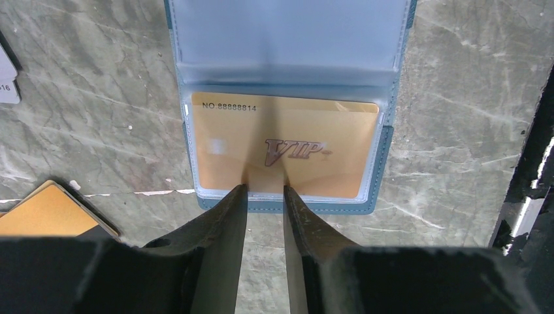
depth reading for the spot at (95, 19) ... 5.0 in.
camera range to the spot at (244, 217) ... 5.3 in.
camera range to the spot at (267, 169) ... 5.8 in.
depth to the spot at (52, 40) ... 5.2 in.
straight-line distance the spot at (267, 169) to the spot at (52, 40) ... 4.7 in.
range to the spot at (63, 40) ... 5.2 in.
